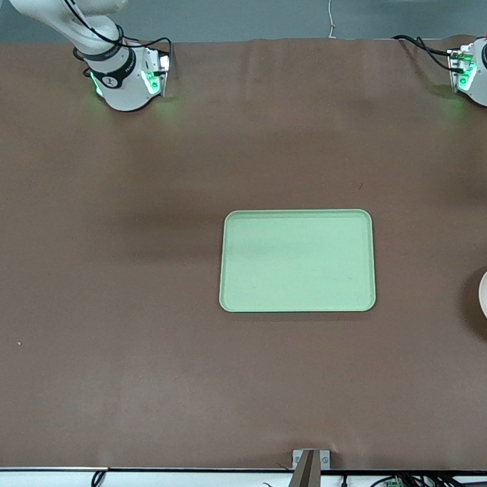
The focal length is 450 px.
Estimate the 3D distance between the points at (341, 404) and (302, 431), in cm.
10.6
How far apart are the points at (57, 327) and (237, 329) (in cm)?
43.9
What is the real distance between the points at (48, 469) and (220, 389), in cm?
40.3
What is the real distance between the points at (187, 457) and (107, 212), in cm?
65.0
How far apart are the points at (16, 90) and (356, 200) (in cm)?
107.1
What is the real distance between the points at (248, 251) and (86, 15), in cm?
68.1
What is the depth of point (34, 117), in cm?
130.2
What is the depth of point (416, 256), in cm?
112.9
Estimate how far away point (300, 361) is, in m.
1.044
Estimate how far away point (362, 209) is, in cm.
118.0
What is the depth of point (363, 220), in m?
1.164
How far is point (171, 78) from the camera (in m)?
1.341
